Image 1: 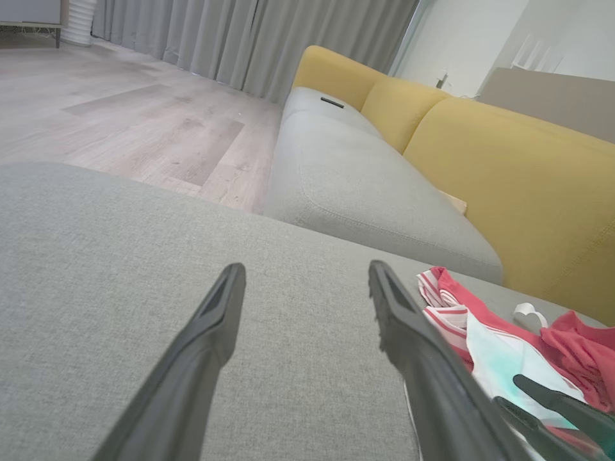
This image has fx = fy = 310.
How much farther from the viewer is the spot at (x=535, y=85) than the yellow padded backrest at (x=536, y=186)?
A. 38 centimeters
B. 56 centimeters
B. 56 centimeters
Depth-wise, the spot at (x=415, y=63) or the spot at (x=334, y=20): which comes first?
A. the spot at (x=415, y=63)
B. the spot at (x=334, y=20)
A. the spot at (x=415, y=63)
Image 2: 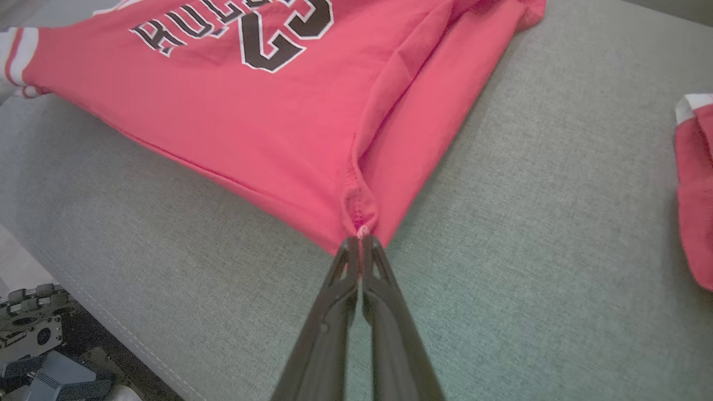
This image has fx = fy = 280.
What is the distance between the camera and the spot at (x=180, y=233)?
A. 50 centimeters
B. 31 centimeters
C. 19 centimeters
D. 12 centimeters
C. 19 centimeters
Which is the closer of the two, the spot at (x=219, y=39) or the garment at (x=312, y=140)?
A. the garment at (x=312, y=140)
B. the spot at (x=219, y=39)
A. the garment at (x=312, y=140)
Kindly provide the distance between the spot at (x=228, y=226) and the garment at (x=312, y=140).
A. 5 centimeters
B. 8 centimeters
B. 8 centimeters
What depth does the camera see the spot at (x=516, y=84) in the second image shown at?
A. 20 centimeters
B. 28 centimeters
A. 20 centimeters
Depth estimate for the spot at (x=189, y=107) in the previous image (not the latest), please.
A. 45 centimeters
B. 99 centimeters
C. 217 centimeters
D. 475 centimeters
C. 217 centimeters
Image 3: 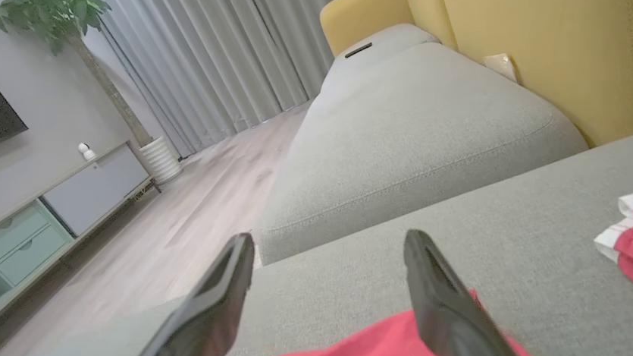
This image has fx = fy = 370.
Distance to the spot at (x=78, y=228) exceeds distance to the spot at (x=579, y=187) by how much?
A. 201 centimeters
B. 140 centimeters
A. 201 centimeters
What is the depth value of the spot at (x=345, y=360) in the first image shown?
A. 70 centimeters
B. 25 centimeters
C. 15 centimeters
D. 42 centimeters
B. 25 centimeters
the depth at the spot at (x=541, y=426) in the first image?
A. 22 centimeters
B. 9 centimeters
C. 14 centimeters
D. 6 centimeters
A. 22 centimeters
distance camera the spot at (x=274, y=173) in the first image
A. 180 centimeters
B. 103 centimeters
B. 103 centimeters
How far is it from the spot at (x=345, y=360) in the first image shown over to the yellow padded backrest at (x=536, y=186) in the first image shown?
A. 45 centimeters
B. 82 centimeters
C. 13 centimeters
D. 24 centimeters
B. 82 centimeters
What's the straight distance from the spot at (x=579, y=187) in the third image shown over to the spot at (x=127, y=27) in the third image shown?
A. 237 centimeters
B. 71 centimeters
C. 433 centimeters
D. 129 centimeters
C. 433 centimeters
